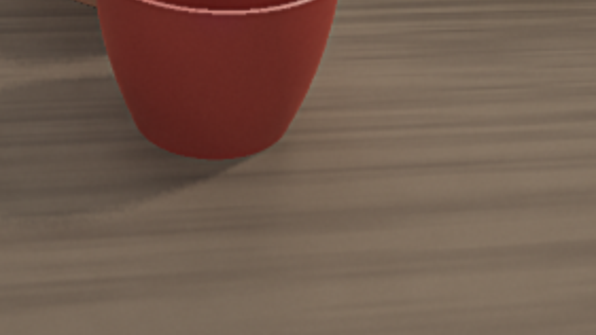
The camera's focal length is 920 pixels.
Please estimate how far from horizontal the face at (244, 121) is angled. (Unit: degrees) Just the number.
74
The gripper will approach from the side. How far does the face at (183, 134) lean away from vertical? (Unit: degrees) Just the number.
19
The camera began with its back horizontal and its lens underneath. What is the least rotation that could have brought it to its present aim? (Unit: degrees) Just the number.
54
